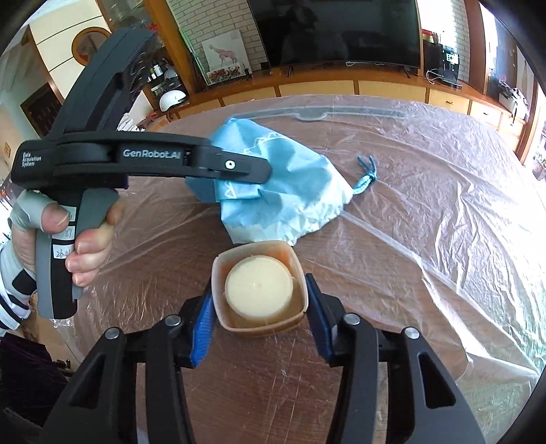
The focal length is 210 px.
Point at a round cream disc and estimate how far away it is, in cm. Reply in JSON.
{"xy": [259, 285], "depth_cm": 10.1}
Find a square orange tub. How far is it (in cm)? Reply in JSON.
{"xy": [297, 270], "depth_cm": 10.3}
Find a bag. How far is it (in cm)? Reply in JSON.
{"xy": [290, 191], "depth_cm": 13.1}
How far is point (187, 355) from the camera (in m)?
0.060
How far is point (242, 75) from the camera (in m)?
1.434
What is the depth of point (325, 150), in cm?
19.9
